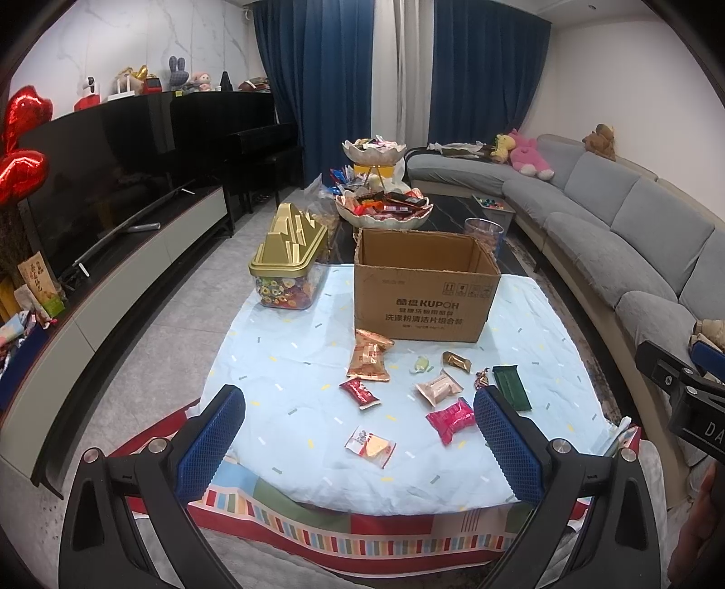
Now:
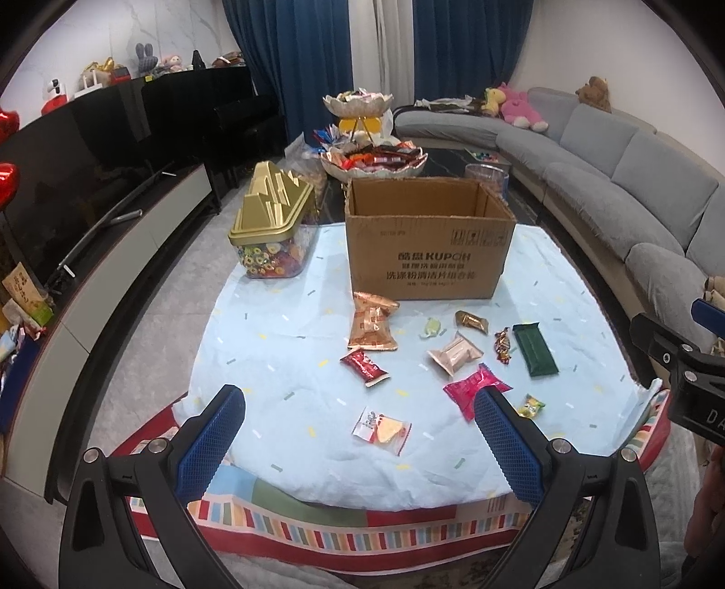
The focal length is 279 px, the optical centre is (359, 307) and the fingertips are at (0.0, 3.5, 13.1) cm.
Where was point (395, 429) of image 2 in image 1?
[381, 446]
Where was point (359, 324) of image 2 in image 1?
[358, 356]
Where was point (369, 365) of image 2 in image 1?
[364, 392]
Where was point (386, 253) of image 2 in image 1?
[386, 298]
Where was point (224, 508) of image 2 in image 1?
[229, 498]
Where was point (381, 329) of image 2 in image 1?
[377, 362]
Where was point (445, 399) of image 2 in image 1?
[426, 426]
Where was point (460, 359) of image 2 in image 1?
[442, 392]
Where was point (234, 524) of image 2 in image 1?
[237, 512]
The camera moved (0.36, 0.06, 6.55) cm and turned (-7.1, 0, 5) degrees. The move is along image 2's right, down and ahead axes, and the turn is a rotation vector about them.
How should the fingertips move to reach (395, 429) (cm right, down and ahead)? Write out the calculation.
Same point in image 1: (381, 446)
Lens distortion: too large to triangulate
Depth by eye: about 29.8 cm
Right of the camera: about 4.1 cm
Down from the camera: about 14.0 cm
Offset = (right, down, depth) - fingertips = (4.1, 14.0, 29.8) - (0.0, 3.5, 13.1) = (4.1, 10.5, 16.7) cm
Between the fingers? no
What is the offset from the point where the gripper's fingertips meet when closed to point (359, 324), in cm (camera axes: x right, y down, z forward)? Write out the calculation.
Same point in image 1: (358, 356)
Lens distortion: small
Corrected for the turn = (358, 356) rotated by (7.1, 0, -5) degrees = (361, 321)
Disparity in y = 321 - 324 = -3 px, too small to triangulate
Depth by eye: about 38.3 cm
Right of the camera = (x - centre x) * depth / focal length = (359 - 359) * 38.3 / 279 = 0.0 cm
Down from the camera = (y - centre y) * depth / focal length = (324 - 307) * 38.3 / 279 = 2.3 cm
Offset = (right, down, depth) - fingertips = (0.0, 2.3, 38.3) - (0.0, 3.5, 13.1) = (0.0, -1.2, 25.2) cm
Between the fingers? no
